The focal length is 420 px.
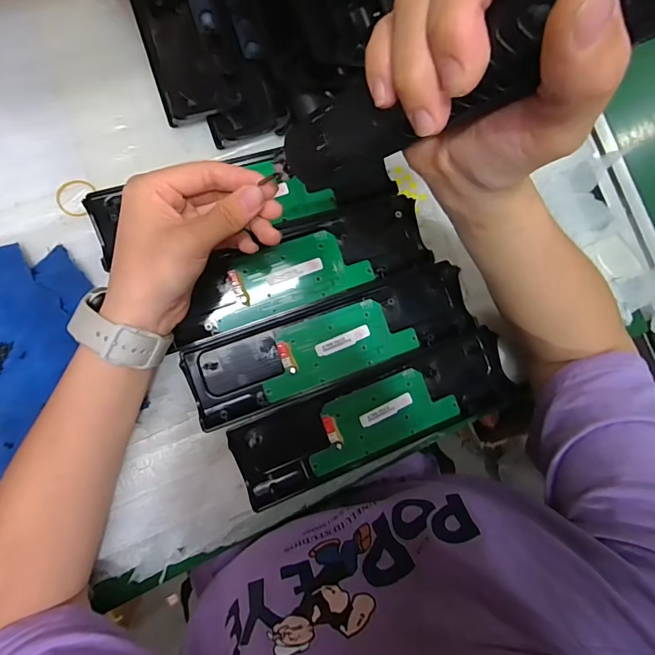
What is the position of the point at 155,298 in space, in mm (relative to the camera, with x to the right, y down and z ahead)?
(-101, -17, 250)

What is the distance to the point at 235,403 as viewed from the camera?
35.1cm

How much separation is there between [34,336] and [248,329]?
0.162 meters

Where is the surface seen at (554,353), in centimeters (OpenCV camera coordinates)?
(17.2, 2.0, 32.0)

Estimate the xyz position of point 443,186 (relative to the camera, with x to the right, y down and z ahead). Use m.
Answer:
(0.057, -0.069, 0.207)

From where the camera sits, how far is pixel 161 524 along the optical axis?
1.122 ft

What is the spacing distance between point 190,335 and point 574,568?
0.303 metres

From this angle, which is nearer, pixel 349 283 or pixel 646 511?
pixel 646 511

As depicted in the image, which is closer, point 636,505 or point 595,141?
point 636,505

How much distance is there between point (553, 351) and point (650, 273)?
0.199 m

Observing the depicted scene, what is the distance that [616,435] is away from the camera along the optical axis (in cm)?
27.2

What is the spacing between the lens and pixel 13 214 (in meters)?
0.339

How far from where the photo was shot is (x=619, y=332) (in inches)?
12.75

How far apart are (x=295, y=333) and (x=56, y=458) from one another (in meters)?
0.186

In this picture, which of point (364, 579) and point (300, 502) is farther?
point (300, 502)

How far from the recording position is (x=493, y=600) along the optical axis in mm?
224

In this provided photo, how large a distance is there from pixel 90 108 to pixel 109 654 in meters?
0.397

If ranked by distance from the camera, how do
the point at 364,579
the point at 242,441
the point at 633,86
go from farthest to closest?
the point at 633,86
the point at 242,441
the point at 364,579

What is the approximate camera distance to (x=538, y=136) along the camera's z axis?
0.151 m

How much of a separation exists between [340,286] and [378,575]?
0.708 feet

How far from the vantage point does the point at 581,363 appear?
314 millimetres

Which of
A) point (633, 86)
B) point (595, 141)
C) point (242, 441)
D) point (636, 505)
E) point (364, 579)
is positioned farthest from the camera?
point (633, 86)

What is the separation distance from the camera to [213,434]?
35.3 centimetres
